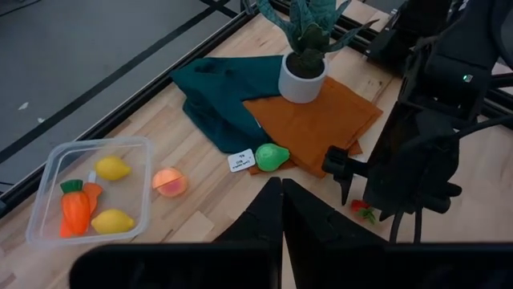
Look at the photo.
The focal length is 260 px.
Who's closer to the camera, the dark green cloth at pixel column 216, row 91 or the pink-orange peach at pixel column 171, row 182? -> pink-orange peach
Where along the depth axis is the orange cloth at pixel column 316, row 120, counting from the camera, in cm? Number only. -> 54.8
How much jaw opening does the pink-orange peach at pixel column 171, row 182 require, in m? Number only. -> 0.055
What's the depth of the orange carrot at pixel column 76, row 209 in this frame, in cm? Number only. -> 41.9
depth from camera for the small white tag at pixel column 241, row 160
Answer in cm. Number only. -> 50.2
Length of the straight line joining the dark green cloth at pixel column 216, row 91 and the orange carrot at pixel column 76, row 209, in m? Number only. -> 0.318
